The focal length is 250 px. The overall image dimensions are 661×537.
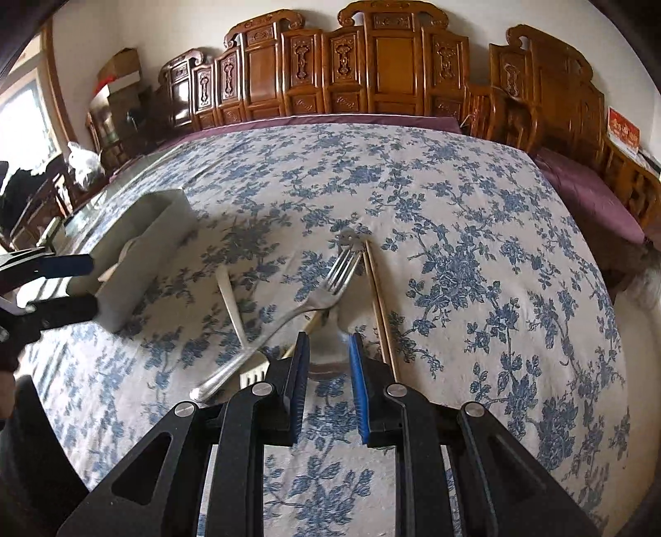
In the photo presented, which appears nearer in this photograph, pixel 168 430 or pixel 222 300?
pixel 168 430

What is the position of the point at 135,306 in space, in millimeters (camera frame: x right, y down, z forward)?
(-221, 31, 228)

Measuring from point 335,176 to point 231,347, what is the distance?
0.277 m

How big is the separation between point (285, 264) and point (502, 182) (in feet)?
1.180

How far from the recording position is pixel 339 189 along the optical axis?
32.6cm

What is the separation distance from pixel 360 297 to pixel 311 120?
3.417ft

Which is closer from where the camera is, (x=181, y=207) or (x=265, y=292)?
(x=265, y=292)

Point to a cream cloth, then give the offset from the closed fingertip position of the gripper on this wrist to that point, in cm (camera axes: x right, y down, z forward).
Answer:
(475, 231), offset (16.1, -8.9, 11.7)

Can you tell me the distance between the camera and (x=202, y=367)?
7.08 inches

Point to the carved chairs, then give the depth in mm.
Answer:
(388, 70), 843 mm

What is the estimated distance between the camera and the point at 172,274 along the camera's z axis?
0.257 metres

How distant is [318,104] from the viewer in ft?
3.439

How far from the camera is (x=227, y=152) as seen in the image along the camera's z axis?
50.1 centimetres

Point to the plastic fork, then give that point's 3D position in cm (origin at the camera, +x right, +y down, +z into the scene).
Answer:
(231, 304), at (-8.6, 2.3, 21.1)

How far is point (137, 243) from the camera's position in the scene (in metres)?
0.221

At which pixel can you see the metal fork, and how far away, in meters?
[289,318], 0.204 meters

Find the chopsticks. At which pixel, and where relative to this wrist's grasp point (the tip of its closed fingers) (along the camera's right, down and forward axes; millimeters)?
(378,306), offset (38, -15, 70)

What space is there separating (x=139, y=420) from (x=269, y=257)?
0.205 metres

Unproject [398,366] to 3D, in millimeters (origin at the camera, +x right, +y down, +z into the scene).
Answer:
(49, 61, 167)

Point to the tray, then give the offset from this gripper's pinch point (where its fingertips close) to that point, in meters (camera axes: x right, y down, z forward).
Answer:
(155,252), offset (-0.207, -0.068, 0.121)

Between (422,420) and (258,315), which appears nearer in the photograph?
(422,420)

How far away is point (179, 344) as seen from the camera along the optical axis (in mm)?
195

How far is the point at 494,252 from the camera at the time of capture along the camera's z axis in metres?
0.225
